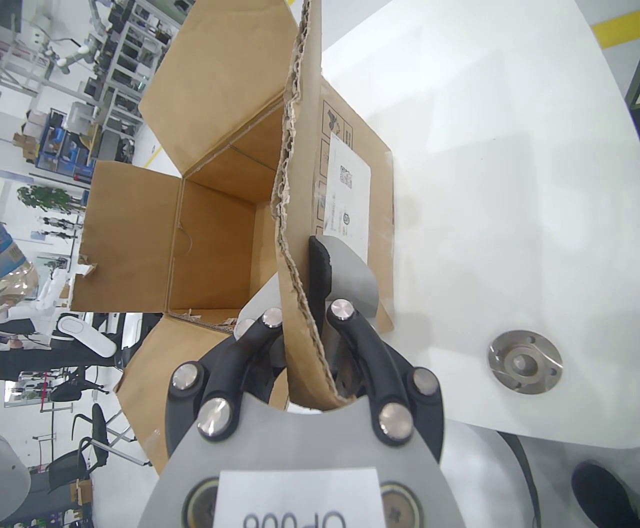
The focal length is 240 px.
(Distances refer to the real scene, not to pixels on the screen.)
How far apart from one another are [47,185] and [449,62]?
22.140 ft

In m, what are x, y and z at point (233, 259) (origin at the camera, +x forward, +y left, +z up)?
(0.441, 0.139, -0.008)

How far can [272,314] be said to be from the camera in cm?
9.2

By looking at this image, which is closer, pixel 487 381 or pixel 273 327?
pixel 273 327

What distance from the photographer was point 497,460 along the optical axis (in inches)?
16.31

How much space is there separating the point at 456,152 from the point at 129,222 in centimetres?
44.4

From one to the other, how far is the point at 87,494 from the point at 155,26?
751.7 cm

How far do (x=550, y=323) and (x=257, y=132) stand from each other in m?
0.361

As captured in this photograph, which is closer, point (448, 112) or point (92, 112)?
point (448, 112)

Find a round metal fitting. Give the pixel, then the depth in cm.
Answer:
[523,361], 19.9 cm

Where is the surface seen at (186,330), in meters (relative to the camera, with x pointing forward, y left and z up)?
(0.286, 0.148, -0.091)

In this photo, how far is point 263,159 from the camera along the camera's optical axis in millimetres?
344

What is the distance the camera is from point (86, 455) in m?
1.793

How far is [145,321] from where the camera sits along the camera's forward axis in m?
1.987

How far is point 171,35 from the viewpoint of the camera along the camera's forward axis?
154.65 inches

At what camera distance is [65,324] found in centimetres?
174.0

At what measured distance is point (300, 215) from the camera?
0.354 feet

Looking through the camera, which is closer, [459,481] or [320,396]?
[320,396]
